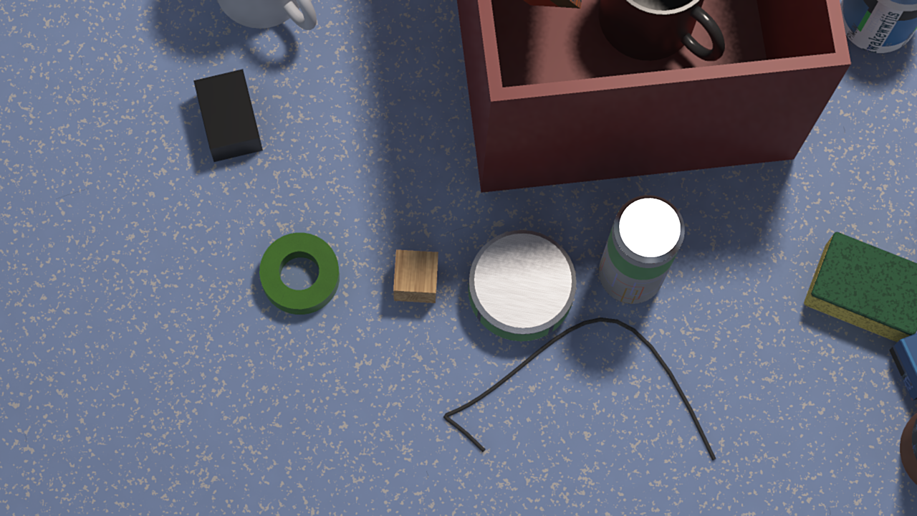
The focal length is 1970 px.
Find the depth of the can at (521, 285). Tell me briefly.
About 155 centimeters.

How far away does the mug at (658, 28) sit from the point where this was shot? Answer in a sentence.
The mug at (658, 28) sits about 157 centimeters away.

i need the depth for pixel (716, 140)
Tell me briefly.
Maybe 155 centimeters.

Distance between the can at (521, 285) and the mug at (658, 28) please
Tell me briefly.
Best guess: 23 centimeters.

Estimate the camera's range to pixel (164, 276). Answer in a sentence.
It's about 158 centimeters away.

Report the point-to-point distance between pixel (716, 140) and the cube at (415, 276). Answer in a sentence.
The distance is about 26 centimeters.

